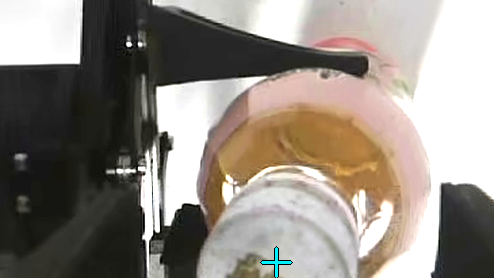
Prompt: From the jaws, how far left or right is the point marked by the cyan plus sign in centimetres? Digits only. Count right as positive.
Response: -0.2

